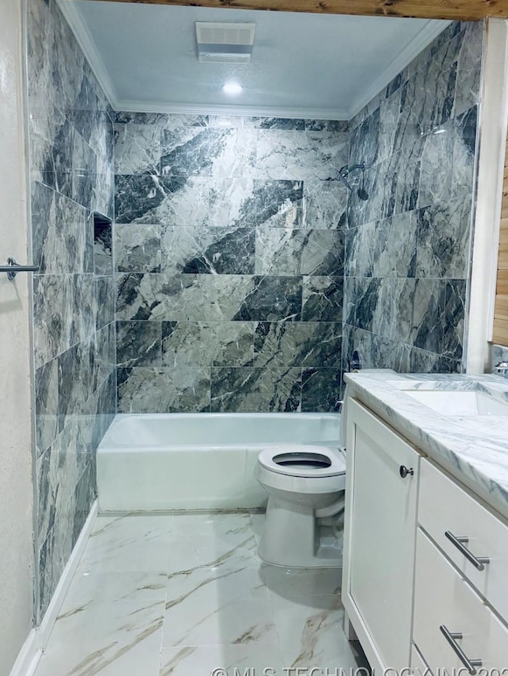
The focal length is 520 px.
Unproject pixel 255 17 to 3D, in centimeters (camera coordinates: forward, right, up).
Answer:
(229, 1, 144)

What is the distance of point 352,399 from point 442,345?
638mm

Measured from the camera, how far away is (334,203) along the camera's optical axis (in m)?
3.68

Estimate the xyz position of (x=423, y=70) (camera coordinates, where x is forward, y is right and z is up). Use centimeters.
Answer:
(242, 80, 127)

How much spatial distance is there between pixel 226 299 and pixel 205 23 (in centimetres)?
178

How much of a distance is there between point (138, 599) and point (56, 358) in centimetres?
107

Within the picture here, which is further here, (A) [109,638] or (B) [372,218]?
(B) [372,218]

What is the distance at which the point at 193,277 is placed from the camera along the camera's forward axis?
3.63 metres

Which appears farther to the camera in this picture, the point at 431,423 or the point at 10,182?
the point at 10,182

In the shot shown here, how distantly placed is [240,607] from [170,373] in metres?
1.85

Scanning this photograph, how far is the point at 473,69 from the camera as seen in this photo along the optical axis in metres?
2.00

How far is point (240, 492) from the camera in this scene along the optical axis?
3.03 m

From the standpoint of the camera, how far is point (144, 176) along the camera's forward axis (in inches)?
138

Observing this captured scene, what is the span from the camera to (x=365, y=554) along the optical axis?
1.69 m

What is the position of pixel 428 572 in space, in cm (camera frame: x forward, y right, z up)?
(122, 40, -54)

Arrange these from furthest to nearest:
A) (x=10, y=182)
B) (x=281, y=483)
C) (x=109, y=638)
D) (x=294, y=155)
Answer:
(x=294, y=155) → (x=281, y=483) → (x=109, y=638) → (x=10, y=182)

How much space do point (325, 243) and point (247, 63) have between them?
4.45 feet

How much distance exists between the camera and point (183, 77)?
118 inches

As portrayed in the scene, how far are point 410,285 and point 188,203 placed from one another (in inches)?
67.5

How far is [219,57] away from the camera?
8.62 feet

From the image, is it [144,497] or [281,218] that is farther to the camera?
[281,218]

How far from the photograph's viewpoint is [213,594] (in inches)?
87.8

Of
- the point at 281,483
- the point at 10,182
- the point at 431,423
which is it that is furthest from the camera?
the point at 281,483
